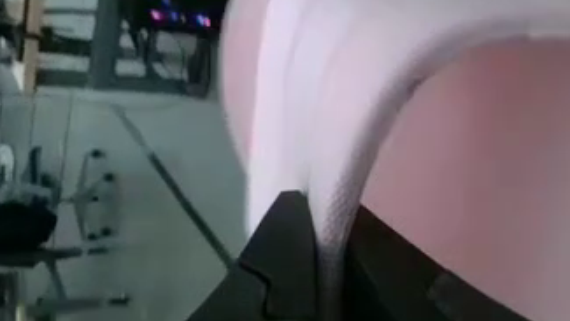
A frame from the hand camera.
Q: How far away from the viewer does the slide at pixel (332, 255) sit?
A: ~0.3 feet
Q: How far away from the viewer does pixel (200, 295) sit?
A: ~9.1 feet
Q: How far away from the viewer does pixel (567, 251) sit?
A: ~0.5 feet
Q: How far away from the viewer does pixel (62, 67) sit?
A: ~7.9 feet
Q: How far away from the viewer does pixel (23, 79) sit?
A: ~7.3 feet
